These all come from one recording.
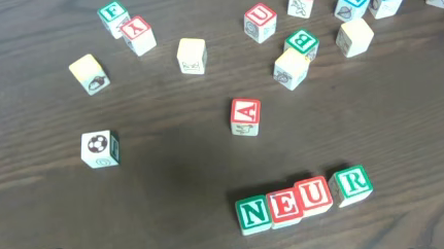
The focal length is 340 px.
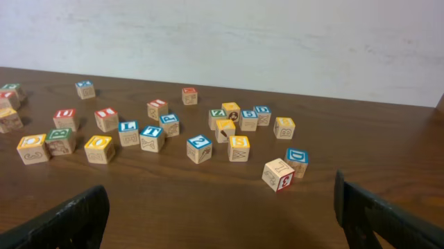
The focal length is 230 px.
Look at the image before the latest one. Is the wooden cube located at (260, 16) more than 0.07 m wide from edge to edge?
Nope
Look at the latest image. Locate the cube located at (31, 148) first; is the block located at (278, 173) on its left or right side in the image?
right
